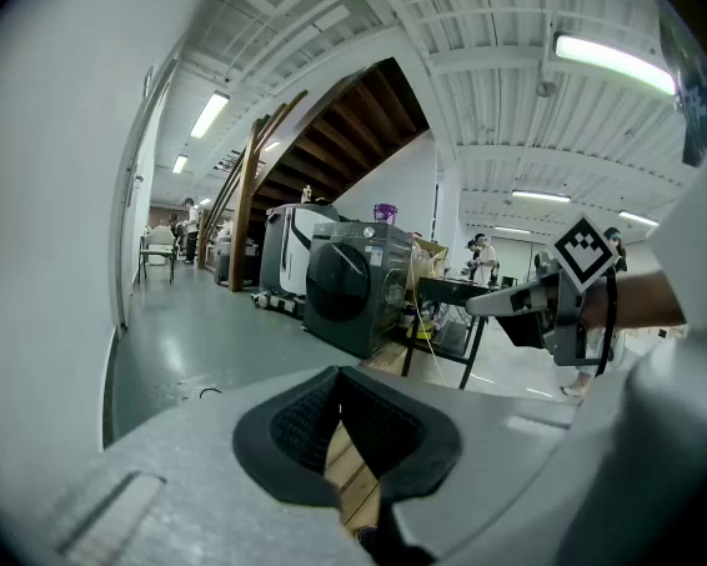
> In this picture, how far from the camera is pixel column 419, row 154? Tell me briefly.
Pixel column 419, row 154 is at a depth of 7.2 ft.
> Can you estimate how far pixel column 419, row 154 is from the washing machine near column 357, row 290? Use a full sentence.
The actual distance between the washing machine near column 357, row 290 and pixel column 419, row 154 is close to 7.4 ft.
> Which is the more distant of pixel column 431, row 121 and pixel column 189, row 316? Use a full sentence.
Of the two, pixel column 431, row 121 and pixel column 189, row 316, the farther is pixel column 431, row 121.
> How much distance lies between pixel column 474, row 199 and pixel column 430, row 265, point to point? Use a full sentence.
The real-world distance between pixel column 474, row 199 and pixel column 430, row 265 is approximately 12.8 ft.
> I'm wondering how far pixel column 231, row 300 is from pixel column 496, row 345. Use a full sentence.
The Euclidean distance from pixel column 496, row 345 to pixel column 231, row 300 measures 11.9 ft.
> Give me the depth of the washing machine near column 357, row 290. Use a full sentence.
The washing machine near column 357, row 290 has a depth from the camera of 3.6 ft.
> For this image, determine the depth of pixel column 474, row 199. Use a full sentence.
From where the picture was taken, pixel column 474, row 199 is about 13.2 ft away.
